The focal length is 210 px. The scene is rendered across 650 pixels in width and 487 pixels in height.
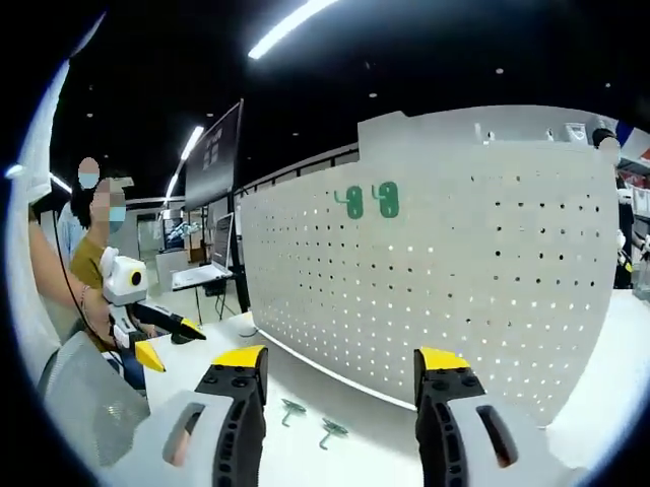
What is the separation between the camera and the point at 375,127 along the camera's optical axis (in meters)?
2.683

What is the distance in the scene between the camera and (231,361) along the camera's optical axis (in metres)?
0.077

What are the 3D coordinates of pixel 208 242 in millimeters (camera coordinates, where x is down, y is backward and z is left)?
(-120, -3702, 2525)

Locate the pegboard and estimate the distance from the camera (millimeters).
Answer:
(457, 264), 207 millimeters

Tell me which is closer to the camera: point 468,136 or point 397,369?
point 397,369

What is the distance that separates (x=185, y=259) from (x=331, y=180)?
4361mm

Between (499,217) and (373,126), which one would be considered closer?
(499,217)

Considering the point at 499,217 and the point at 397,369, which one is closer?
the point at 499,217

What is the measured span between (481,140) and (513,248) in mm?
2061

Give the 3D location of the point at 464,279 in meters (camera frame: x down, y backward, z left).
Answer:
(0.033, -0.203, -0.139)

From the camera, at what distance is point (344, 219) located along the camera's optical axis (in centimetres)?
30.2

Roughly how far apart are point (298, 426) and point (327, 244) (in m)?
0.293

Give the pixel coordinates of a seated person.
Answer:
(86, 274)

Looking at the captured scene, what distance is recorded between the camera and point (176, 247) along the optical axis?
3847mm

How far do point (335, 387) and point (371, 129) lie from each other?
3.140m

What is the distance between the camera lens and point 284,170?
460.9 cm

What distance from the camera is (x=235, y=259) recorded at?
891 mm

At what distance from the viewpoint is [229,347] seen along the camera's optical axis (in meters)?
0.451

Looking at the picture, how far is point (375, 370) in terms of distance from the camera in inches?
11.76

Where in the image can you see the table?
(376, 446)
